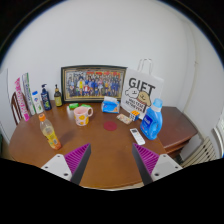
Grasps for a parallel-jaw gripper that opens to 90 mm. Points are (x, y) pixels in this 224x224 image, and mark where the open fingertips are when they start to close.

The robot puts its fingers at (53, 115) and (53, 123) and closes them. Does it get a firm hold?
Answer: No

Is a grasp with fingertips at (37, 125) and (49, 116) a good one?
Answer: Yes

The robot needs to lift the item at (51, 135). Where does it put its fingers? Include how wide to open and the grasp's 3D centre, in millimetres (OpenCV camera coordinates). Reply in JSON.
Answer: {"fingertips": [[37, 124], [50, 119]], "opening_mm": 68, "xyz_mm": [-289, 46, 279]}

